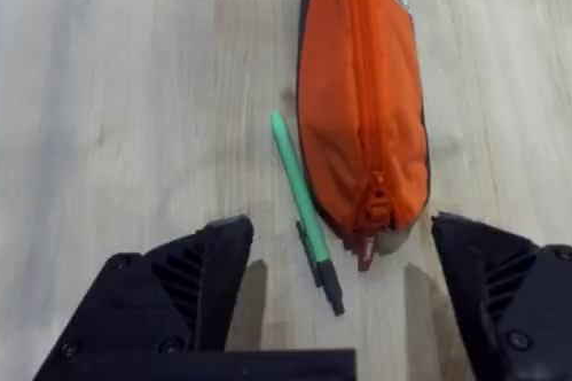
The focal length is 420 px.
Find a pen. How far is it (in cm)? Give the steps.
Position in the image: (302, 191)
Opposite edges: (272, 112), (337, 315)
Size in the image = sqrt((337 - 272)^2 + (315 - 112)^2) = 213 px
True size: about 14.6 cm
Depth = focal length * true size / size in the image = 420 * 14.6 / 213 = 28.8 cm
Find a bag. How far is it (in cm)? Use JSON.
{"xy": [363, 110], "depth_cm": 21.7}
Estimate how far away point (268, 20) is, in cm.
33.0
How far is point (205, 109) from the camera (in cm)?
29.9
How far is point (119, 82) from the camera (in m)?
0.30
